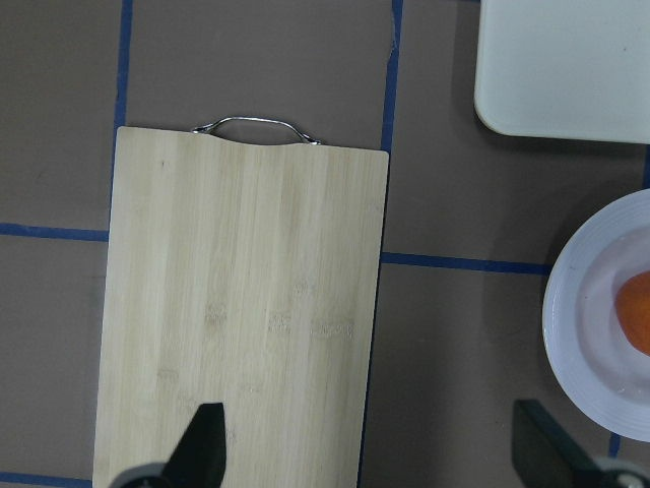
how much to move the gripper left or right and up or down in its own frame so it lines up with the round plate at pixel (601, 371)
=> 22.9cm to the right, 8.0cm down.
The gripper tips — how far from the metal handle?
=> 32.5cm.
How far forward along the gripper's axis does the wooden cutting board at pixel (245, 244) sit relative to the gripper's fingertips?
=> 26.1cm.
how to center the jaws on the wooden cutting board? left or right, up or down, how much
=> 8.6cm to the left, 3.1cm up.
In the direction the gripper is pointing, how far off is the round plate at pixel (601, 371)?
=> 24.5cm.
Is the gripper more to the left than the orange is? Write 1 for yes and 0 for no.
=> 1
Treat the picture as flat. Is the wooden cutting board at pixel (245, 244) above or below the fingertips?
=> Above.
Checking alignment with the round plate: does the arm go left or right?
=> Right.
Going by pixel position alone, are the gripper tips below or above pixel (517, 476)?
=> Above.
